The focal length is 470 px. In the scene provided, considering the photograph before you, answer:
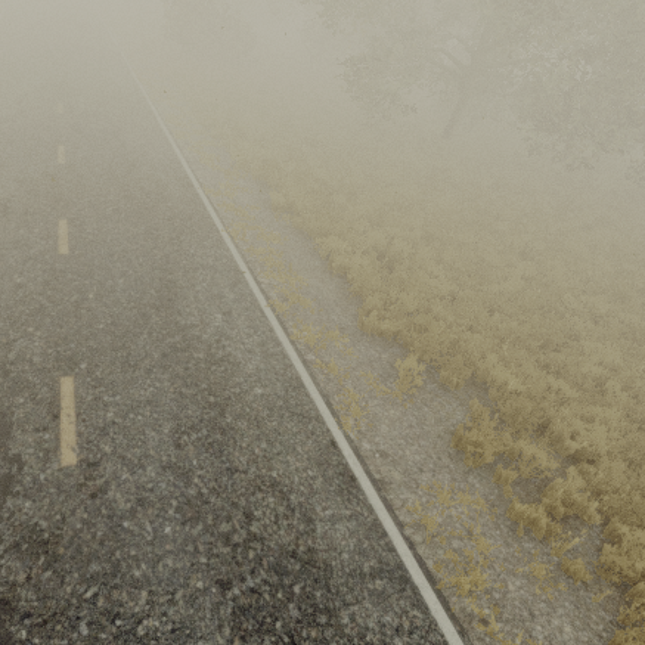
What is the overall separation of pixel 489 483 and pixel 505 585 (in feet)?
4.88

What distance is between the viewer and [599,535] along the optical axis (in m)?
7.17

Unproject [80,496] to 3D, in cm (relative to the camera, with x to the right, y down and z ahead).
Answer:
(-273, 195, 511)

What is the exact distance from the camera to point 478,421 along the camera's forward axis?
24.9 ft

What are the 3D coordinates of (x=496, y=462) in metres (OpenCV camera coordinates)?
(2.61, 2.12, 7.74)

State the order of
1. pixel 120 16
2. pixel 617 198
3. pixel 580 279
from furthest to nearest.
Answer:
pixel 120 16 > pixel 617 198 > pixel 580 279

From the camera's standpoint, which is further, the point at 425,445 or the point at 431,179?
the point at 431,179

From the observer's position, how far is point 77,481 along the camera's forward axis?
5.23 meters

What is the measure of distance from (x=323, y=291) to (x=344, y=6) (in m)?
16.9

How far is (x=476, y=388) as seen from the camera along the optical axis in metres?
9.13

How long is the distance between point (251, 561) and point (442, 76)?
25062 millimetres

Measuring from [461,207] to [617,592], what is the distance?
12.6 meters

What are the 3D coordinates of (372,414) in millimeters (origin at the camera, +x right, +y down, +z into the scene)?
(761, 1452, 7855)

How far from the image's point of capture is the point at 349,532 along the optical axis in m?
5.85

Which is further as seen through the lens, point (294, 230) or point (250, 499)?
point (294, 230)

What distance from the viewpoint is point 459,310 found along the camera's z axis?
1095 cm

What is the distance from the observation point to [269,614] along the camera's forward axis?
15.8 ft

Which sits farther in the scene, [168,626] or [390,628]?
[390,628]

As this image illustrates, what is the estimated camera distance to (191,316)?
8248 mm

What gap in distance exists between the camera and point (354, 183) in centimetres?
1633

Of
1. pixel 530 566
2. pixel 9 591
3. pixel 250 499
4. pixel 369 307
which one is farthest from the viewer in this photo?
pixel 369 307
